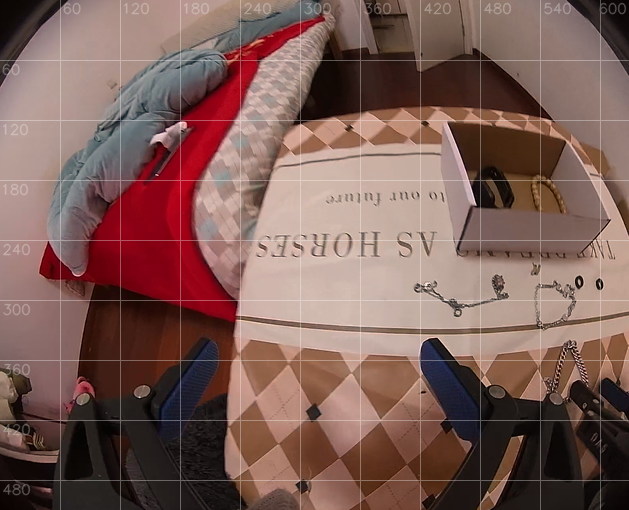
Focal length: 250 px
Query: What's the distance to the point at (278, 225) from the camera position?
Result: Estimated at 30.2 cm.
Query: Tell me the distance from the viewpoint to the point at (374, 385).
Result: The point at (374, 385) sits about 18.6 cm away.
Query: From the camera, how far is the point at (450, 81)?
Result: Somewhere near 109.4 cm.
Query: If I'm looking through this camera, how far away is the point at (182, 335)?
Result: 81.7 cm or so.
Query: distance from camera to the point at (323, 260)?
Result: That's 25.9 cm.
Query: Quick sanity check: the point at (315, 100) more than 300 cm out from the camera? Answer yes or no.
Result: no
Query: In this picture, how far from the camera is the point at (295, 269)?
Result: It's roughly 26.5 cm from the lens.
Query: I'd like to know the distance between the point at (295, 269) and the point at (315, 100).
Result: They're about 145.7 cm apart.
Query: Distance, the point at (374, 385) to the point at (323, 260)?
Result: approx 13.5 cm
